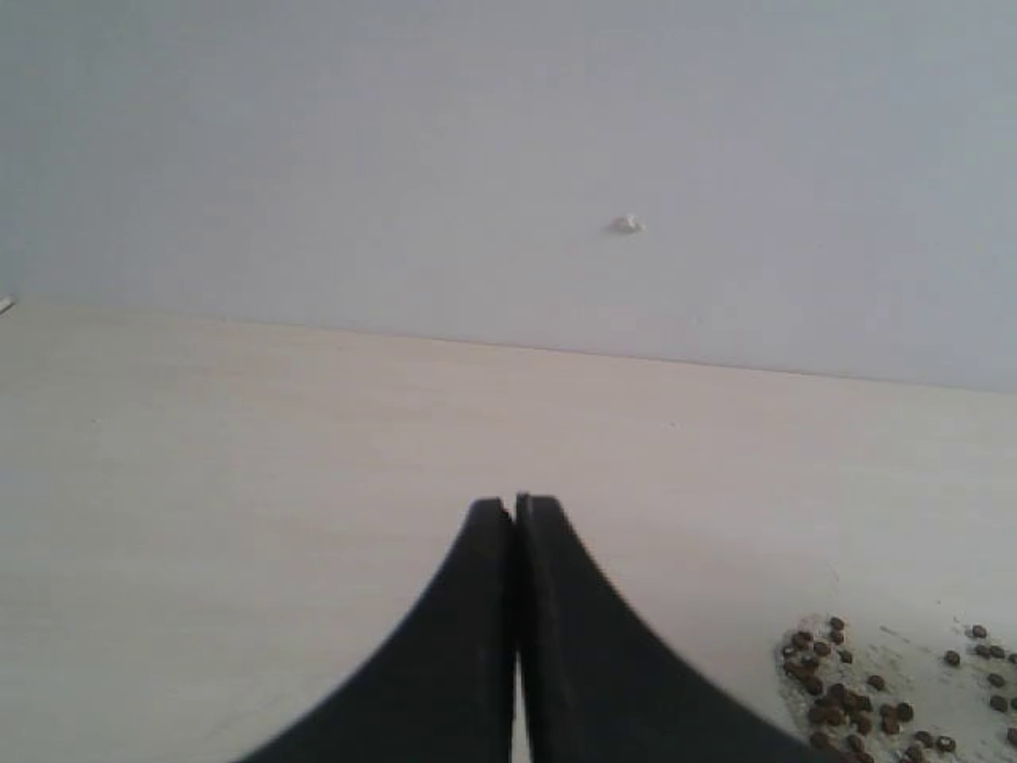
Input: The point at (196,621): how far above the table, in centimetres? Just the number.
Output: 0.0
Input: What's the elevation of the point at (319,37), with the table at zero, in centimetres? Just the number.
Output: 25.0
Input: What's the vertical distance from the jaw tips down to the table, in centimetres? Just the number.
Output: 21.9
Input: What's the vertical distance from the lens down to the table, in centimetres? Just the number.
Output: 29.6
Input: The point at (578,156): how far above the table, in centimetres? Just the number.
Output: 18.1
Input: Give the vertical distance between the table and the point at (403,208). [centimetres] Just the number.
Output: 12.1
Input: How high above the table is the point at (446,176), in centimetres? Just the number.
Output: 15.3
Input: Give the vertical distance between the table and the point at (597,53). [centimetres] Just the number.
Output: 26.5
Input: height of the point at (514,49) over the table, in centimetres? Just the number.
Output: 26.0
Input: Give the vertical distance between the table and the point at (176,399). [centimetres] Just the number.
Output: 0.0
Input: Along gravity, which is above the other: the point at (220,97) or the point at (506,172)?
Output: point at (220,97)
